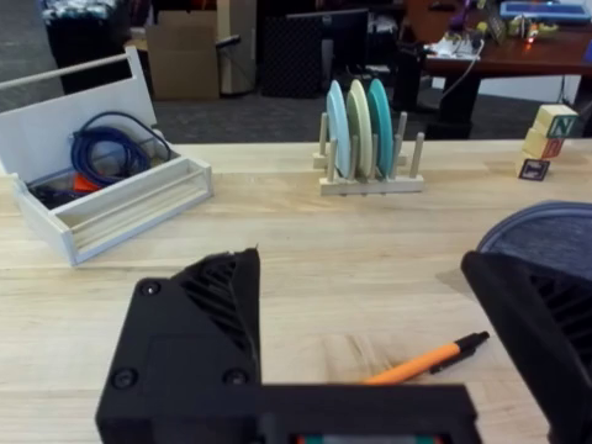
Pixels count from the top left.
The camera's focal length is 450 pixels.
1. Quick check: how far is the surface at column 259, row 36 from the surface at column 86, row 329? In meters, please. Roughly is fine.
3.12 meters
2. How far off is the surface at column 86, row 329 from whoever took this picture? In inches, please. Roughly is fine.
14 inches
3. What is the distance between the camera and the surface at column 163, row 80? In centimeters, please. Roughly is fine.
308 centimeters
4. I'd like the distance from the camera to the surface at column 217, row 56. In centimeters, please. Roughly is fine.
301 centimeters
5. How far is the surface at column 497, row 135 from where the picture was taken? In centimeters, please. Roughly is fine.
275 centimeters
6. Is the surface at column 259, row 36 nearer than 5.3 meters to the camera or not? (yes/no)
yes
